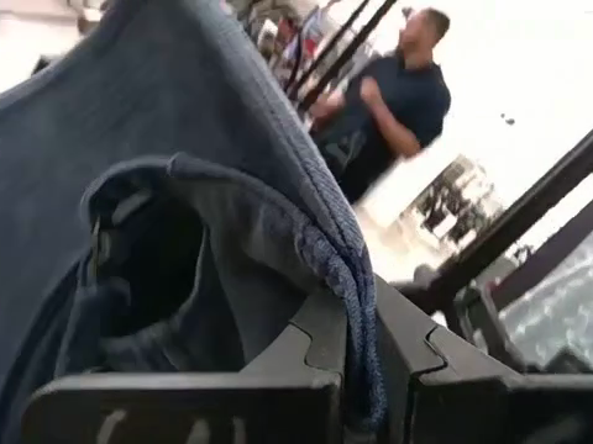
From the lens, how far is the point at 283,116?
10.2 centimetres

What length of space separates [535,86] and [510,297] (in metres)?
2.347

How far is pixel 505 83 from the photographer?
3719mm

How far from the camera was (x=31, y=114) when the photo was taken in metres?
0.169

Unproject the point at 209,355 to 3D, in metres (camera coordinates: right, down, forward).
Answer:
(-0.030, 0.046, 0.139)

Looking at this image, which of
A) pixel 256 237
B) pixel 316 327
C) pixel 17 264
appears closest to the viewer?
pixel 316 327

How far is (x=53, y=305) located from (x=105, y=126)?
75 mm

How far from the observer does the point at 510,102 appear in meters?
3.757

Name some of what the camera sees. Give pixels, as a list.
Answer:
- person (398, 85)

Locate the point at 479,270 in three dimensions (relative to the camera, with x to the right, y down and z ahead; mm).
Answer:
(275, 73, 581)

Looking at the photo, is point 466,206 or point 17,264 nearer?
point 17,264

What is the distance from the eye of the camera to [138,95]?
0.151m

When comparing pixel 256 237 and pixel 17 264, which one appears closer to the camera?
pixel 256 237

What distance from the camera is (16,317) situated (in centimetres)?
16.9

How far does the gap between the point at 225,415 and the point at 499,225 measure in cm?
60.3

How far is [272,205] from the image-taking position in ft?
0.364

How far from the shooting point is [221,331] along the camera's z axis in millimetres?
138
